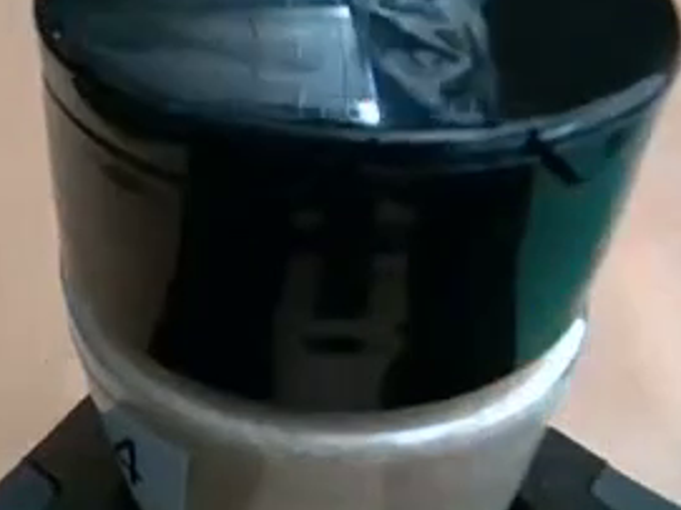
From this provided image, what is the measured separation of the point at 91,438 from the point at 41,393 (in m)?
0.10

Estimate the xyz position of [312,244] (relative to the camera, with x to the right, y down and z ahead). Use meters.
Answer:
(-0.002, -0.001, 0.048)

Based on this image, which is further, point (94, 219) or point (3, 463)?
point (3, 463)

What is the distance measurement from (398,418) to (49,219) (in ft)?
0.53

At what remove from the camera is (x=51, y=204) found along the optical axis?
0.20 meters

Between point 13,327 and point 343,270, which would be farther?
point 13,327

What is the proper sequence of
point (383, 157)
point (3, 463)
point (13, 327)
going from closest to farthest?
point (383, 157)
point (3, 463)
point (13, 327)

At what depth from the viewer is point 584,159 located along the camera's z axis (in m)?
0.05

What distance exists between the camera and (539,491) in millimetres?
74

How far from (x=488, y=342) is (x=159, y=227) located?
0.075 feet

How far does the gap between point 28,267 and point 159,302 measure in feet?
0.49

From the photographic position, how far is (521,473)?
0.07 m

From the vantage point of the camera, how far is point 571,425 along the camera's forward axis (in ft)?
0.65

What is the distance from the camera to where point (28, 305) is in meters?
0.18

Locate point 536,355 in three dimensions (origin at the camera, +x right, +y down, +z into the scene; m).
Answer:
(0.014, 0.007, 0.061)

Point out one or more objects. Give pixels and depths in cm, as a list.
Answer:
- black cap [360,149]: 4.5 cm

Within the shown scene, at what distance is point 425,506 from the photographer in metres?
0.06

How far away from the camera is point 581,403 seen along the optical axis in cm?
20.3
